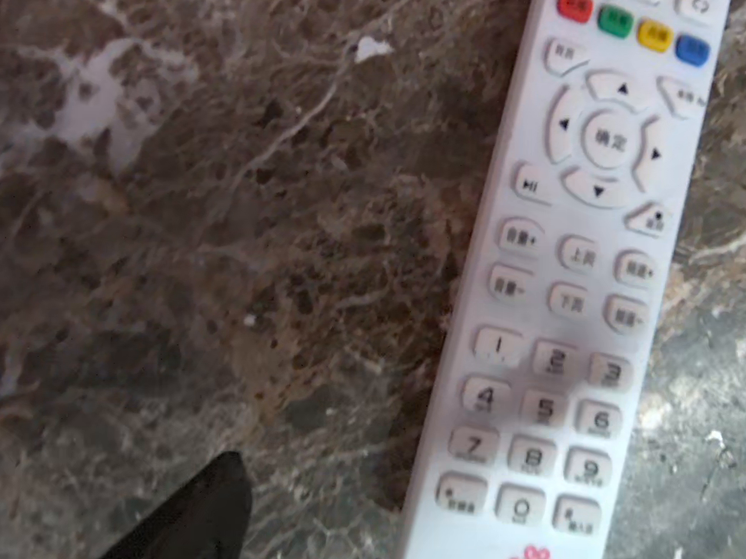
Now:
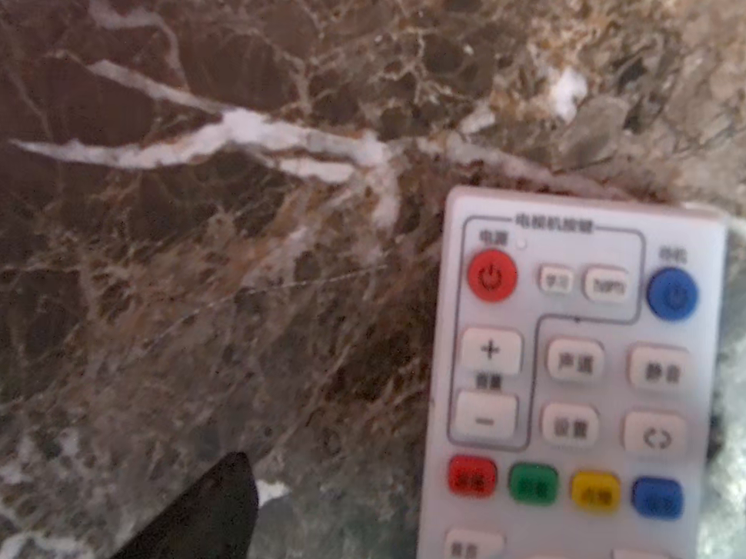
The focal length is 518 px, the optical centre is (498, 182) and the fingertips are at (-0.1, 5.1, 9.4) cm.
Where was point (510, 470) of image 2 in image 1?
[600, 9]
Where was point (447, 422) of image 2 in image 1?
out of view
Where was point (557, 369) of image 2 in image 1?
out of view
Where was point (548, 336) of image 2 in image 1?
out of view
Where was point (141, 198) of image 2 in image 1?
out of view
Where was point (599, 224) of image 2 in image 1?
out of view
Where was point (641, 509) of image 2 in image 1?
[680, 55]
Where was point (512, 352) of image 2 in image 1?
out of view
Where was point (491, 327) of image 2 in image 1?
out of view
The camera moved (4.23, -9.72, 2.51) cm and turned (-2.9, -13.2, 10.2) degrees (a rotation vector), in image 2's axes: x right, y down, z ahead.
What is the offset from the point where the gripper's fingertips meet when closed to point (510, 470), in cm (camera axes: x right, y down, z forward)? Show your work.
In image 1: (600, 9)
Lens distortion: small
Without the rotation = (600, 9) rotated by (2.9, 13.2, -10.2) degrees = (696, -62)
Disparity in y = -62 - 470 = -532 px
Pixels from centre = -62 - 182 = -244 px
Depth = (focal length × move down - pixels from centre × move ahead) / disparity = (518 × (-9.72) - (-244) × 2.51) / (-532) = (-5034.96 - (-612.44)) / (-532) = -4422.52 / (-532) = 8.3 cm
Right of the camera ≈ 0.2 cm
Down from the camera ≈ 4.3 cm
From the fingertips = (right, down, depth) - fingertips = (0.2, 4.3, 8.3) - (-0.1, 5.1, 9.4) = (0.3, -0.8, -1.1) cm
Is that point where the fingertips would close? maybe
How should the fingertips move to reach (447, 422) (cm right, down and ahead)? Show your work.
In image 1: out of view, so can't triangulate
Depth by eye ≈ 9.2 cm
Right of the camera ≈ -0.9 cm
Down from the camera ≈ 4.0 cm
From the fingertips = (right, down, depth) - fingertips = (-0.9, 4.0, 9.2) - (-0.1, 5.1, 9.4) = (-0.8, -1.1, -0.2) cm
Is that point where the fingertips would close? maybe
